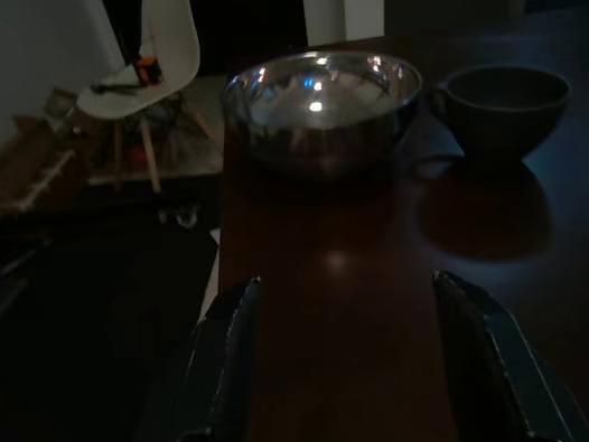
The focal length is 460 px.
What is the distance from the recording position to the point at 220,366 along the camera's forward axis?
0.074 metres

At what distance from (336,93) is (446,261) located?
0.721ft

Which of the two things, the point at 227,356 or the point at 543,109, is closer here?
the point at 227,356

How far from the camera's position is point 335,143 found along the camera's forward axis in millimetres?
328

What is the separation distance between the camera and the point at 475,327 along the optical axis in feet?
0.268

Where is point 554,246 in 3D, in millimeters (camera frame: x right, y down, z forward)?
(170, 17, 290)

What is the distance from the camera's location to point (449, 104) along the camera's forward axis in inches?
13.94

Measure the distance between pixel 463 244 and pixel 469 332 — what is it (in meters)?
0.236

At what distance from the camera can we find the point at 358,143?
33.3 cm

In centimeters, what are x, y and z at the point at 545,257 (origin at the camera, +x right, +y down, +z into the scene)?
(16.0, 2.4, 28.3)

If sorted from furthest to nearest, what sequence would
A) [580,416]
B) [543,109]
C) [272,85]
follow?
[272,85] → [543,109] → [580,416]

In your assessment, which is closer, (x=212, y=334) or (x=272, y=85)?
(x=212, y=334)

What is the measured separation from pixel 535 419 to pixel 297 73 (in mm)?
426

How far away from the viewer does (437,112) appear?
37.6 centimetres

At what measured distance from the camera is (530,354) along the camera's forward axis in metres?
0.073

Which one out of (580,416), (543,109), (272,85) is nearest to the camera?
(580,416)

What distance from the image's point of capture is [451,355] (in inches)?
3.70

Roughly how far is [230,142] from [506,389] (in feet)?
1.444

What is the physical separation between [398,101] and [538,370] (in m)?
0.362

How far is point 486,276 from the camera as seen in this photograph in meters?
0.279

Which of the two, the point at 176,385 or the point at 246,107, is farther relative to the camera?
the point at 246,107

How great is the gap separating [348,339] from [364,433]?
0.056 meters

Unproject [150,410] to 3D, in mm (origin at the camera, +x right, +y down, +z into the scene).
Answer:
(-22, 29, 69)
